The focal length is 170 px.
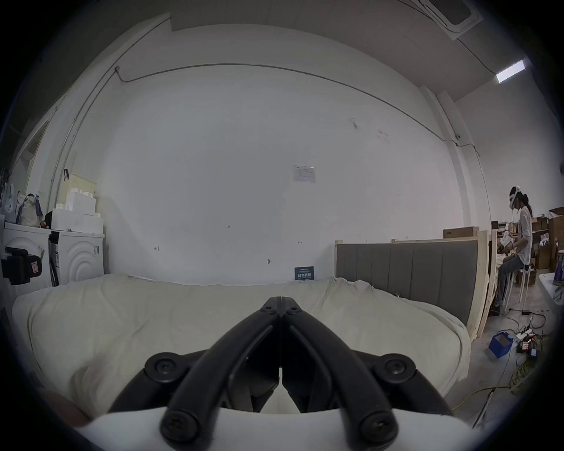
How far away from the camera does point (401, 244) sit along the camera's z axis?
2.338 ft

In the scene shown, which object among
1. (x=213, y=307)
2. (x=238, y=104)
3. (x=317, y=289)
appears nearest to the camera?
(x=213, y=307)

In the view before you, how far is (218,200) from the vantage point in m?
1.320

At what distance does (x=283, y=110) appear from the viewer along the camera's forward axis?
156.3 cm

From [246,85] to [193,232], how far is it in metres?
1.769

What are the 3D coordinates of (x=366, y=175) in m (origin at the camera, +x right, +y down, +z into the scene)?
(0.967, -0.584, 1.712)

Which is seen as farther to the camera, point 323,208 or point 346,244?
point 323,208

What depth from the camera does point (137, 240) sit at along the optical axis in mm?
1112

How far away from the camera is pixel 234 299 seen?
2.801ft

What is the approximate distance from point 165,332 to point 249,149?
4.885ft

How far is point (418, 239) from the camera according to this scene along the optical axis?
1.857 metres

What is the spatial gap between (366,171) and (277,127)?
1.114 metres

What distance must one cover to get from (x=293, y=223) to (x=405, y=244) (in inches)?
36.67

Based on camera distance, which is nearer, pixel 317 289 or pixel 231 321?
pixel 231 321

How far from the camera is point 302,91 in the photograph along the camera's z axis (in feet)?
5.470

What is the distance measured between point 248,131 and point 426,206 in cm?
276.0

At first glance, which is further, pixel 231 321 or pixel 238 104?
pixel 238 104

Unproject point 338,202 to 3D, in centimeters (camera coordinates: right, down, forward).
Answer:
(55.6, -23.1, 157.6)

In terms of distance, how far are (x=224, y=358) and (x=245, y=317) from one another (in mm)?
688

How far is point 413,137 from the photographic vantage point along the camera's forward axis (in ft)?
7.169

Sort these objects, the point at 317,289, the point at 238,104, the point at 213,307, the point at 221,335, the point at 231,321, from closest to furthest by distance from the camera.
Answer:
1. the point at 221,335
2. the point at 231,321
3. the point at 213,307
4. the point at 317,289
5. the point at 238,104

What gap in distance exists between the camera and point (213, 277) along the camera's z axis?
124.0cm

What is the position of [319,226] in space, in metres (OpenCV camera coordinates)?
(0.344, 0.009, 1.501)
